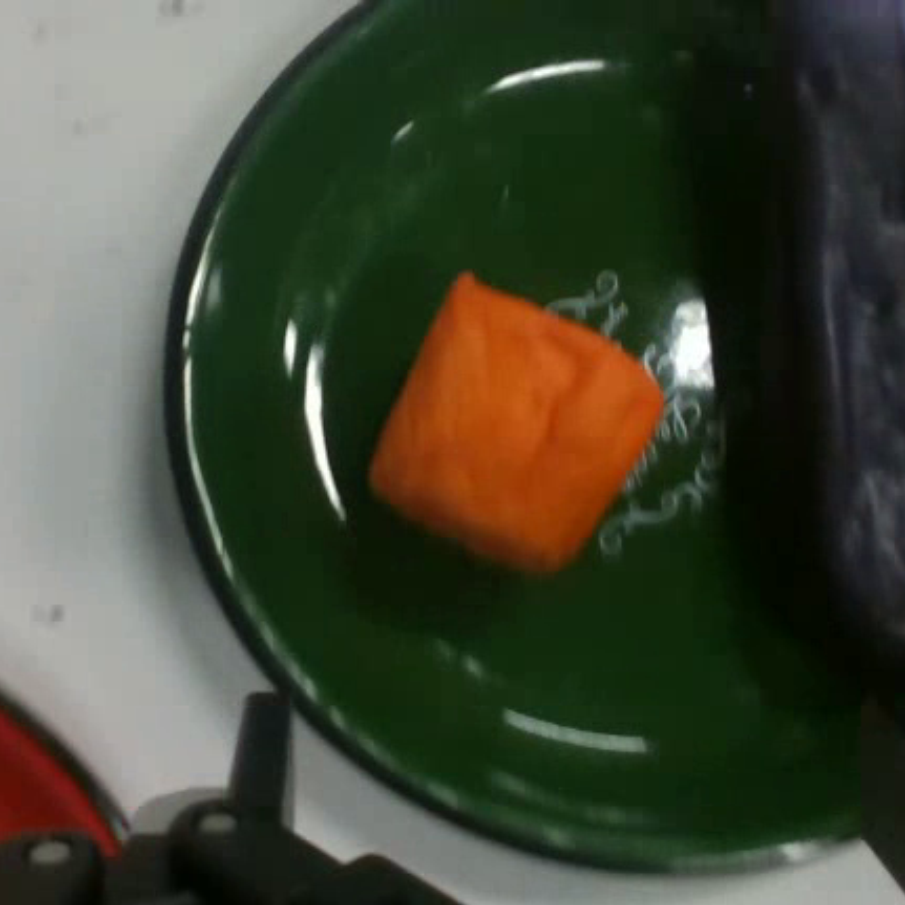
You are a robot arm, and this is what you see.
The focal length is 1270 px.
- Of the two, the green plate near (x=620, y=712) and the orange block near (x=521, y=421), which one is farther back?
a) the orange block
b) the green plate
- b) the green plate
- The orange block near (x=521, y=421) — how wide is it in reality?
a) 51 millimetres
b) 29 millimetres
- a) 51 millimetres
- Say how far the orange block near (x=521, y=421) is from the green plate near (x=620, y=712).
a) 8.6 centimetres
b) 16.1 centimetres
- a) 8.6 centimetres
